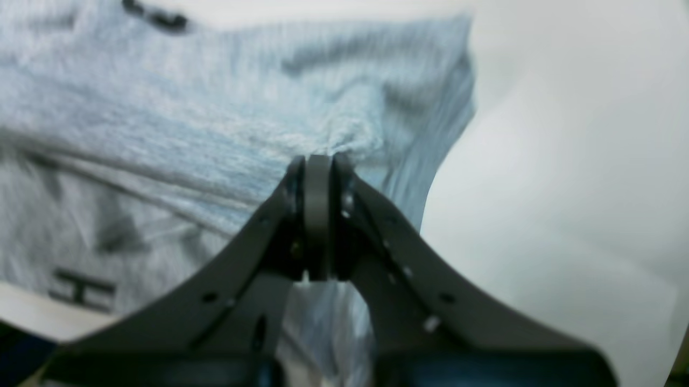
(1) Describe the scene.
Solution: A crumpled piece of light blue-grey fabric lies on a pale, smooth surface. A dark gripper reaches in from the bottom of the view, with its tips close together over the fabric. The image is blurry, and dark marks can be seen on the cloth at the left.
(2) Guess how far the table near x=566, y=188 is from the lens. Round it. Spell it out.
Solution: Nine inches.
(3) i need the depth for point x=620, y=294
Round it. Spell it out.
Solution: Nine inches.
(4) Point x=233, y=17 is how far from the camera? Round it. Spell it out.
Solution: Seven inches.
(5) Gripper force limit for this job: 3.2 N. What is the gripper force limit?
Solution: The gripper force limit is 3.2 N.
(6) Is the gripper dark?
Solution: Yes, the gripper is dark.
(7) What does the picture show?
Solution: It shows a dark gripper over a rumpled light blue-grey cloth on a pale surface.
